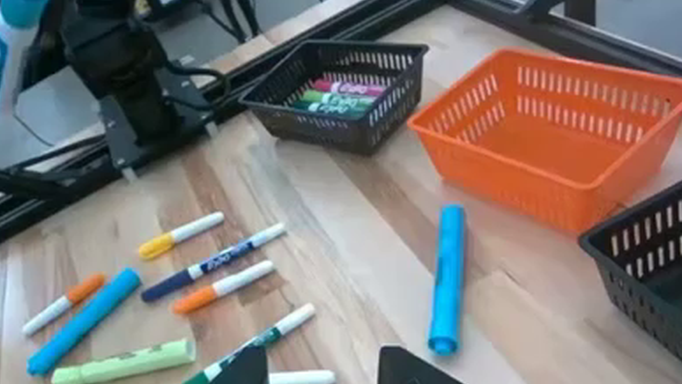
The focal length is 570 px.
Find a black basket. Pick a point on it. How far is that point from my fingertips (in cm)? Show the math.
Where the fingertips would meet: at (323, 364), depth ≈ 10.9 cm
Black basket: at (381, 64), depth ≈ 54.8 cm
Forward = object depth − fingertip depth = 54.8 − 10.9 = 43.9 cm
Right of the fingertips ≈ 9.8 cm
Down from the fingertips ≈ -21.3 cm
Total distance = √(forward² + right² + down²) = √(43.9² + 9.8² + (-21.3)²) = 49.8 cm
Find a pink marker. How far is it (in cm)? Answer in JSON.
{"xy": [326, 87], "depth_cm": 59.3}
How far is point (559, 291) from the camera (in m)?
0.353
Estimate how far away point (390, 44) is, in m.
0.528
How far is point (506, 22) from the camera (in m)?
0.568
